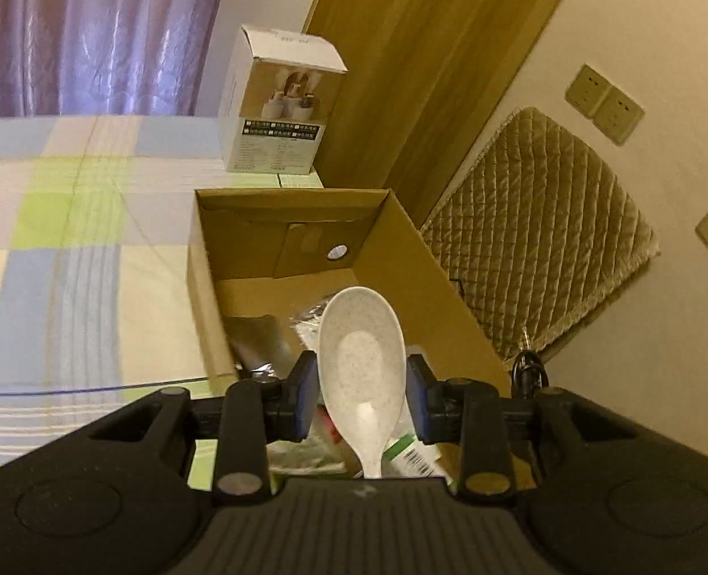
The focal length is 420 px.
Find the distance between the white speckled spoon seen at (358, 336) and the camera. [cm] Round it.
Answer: 16 cm
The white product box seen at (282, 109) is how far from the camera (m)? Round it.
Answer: 0.52 m
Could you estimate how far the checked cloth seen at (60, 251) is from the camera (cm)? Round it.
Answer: 39 cm
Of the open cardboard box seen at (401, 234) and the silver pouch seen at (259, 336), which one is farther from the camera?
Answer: the open cardboard box
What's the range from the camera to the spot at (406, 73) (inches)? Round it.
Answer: 28 in
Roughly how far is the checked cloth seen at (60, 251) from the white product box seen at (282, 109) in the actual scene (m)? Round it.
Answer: 0.33 m
